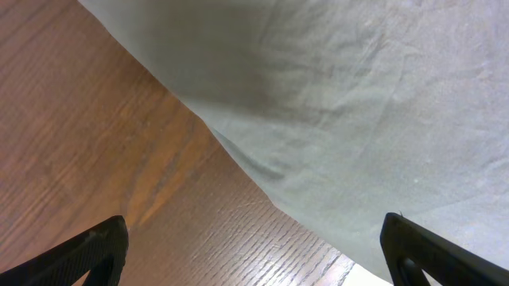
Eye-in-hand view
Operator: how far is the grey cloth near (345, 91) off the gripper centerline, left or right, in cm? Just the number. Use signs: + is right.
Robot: 6.6
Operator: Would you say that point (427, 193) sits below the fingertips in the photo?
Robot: no
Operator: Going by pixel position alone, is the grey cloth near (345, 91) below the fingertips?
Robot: no
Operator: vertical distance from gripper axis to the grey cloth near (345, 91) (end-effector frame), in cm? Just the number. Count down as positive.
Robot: -2.7
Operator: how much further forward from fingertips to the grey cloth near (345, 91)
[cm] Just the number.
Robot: 11.2
